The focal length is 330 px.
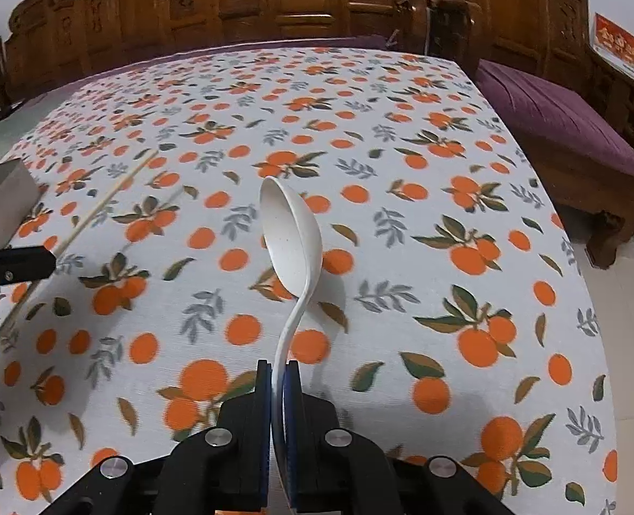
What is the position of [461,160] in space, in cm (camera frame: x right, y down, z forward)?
(14.2, -9.6, 29.6)

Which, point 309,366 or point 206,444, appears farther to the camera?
point 309,366

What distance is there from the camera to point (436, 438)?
142 mm

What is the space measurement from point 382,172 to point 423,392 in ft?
0.61

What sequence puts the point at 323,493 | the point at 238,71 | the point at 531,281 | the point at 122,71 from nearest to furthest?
the point at 323,493
the point at 531,281
the point at 238,71
the point at 122,71

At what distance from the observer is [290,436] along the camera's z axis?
0.08 metres

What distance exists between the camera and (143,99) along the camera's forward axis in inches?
17.59

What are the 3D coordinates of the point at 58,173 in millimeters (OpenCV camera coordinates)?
(-322, -117, 322)

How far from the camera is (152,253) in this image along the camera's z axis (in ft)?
0.73

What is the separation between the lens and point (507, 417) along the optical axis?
14.5 centimetres

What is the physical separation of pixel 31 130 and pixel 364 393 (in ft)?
2.53

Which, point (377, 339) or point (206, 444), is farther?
point (377, 339)

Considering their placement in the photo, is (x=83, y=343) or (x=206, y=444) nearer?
(x=206, y=444)

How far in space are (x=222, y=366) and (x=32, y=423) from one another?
13.9 cm

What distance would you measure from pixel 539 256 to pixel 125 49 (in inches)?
64.40

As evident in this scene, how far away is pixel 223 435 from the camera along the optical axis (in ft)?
0.24

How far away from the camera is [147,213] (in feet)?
0.83

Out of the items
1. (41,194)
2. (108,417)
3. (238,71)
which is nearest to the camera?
(108,417)

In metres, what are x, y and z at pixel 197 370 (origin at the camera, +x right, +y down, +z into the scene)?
(-0.064, 0.061, 0.166)

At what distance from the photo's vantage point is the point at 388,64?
19.37 inches

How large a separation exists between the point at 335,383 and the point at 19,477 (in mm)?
210

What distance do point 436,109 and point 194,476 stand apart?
43.0 cm

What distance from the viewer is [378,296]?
0.648ft
